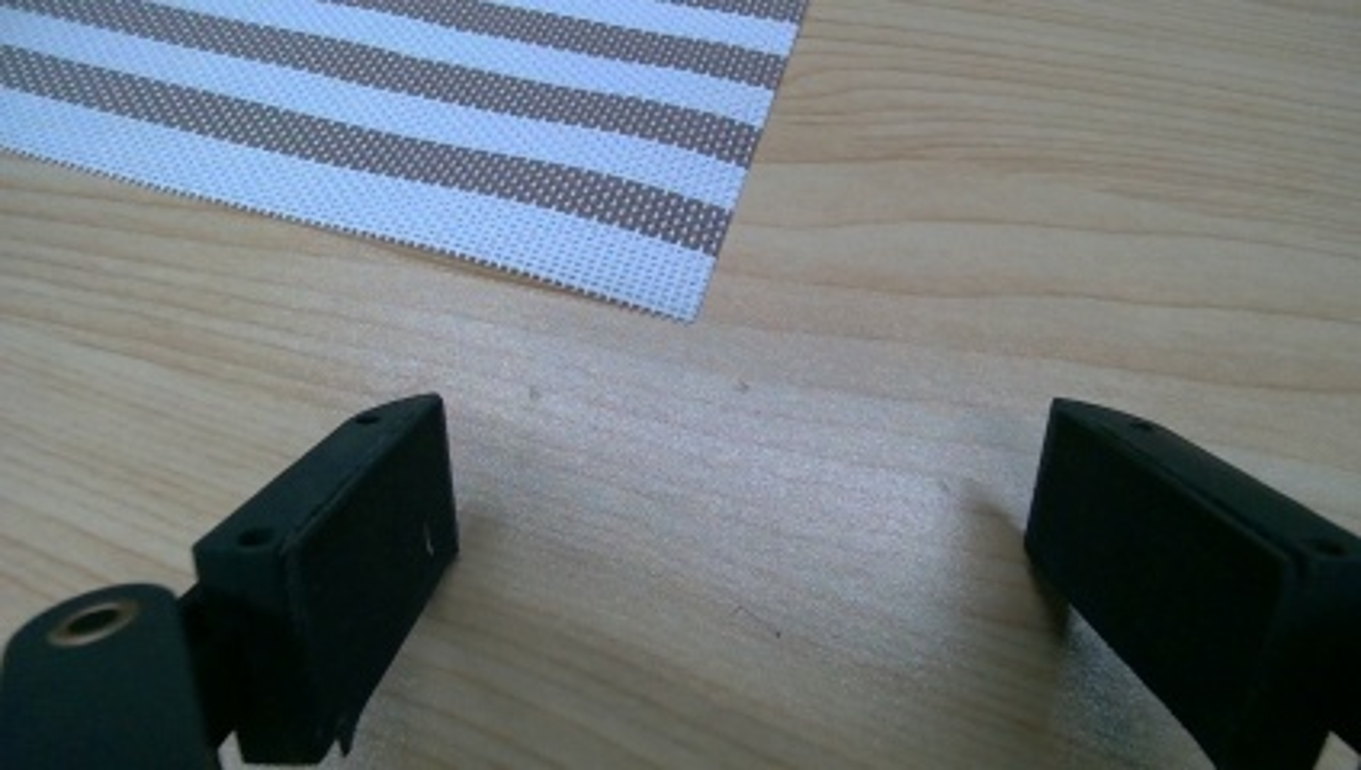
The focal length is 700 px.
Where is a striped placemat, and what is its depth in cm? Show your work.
Position in the image: (521, 136)
Edge pixels: (59, 160), (749, 160)
Size in the image = 749 - 59 = 690 px
Real size ≈ 13.6 cm
Distance from the camera = focal length * real size / size in the image = 700 * 13.6 / 690 = 13.8 cm
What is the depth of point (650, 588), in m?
0.097
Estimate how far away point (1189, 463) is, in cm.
6.8
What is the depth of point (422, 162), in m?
0.136
